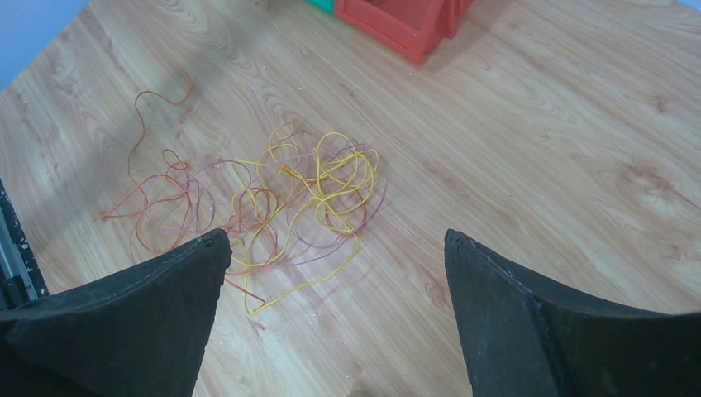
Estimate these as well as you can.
[INFO] farther from viewpoint the spot at column 193, row 279 vs the spot at column 617, row 88: the spot at column 617, row 88
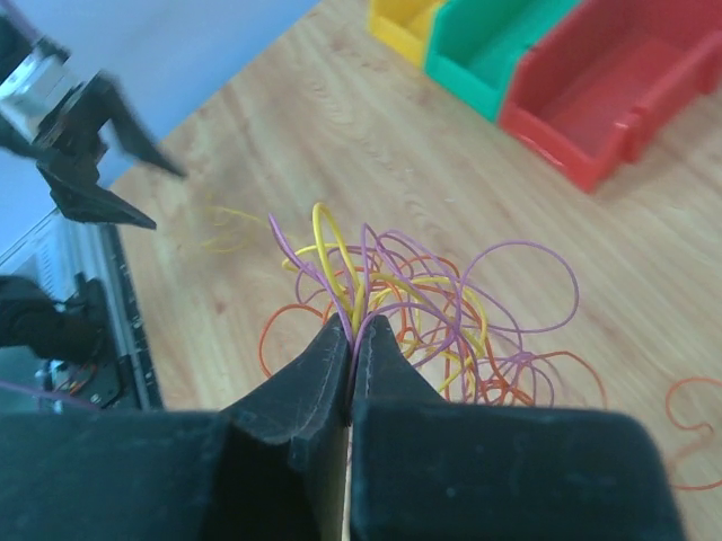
[INFO] farther from viewpoint the spot at column 220, row 313 vs the spot at column 637, row 411: the spot at column 220, row 313
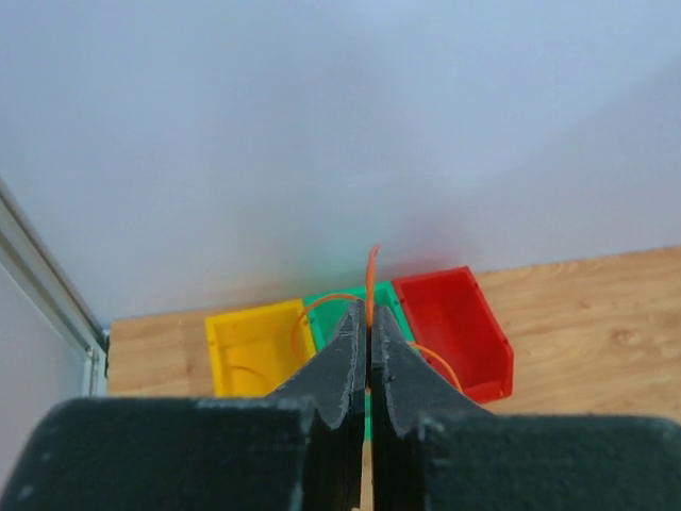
[INFO] farther from viewpoint the spot at column 494, row 75 vs the spot at column 624, row 275: the spot at column 624, row 275
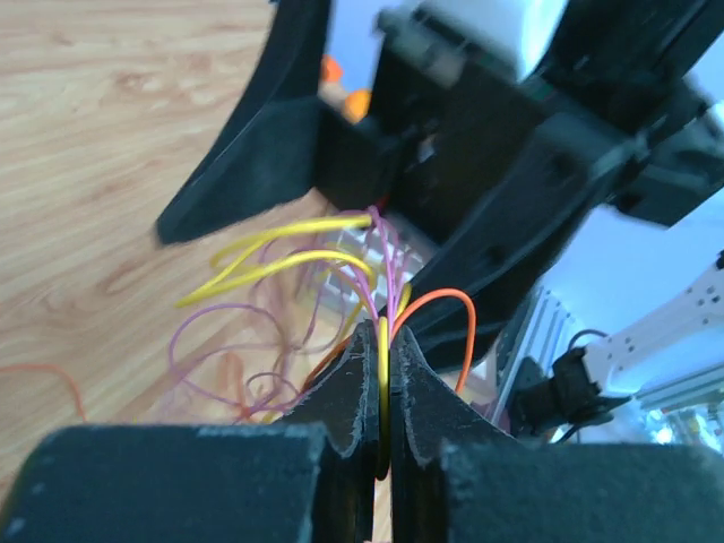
[INFO] farther from viewpoint the spot at column 546, row 100 vs the spot at column 83, row 183: the spot at column 83, row 183
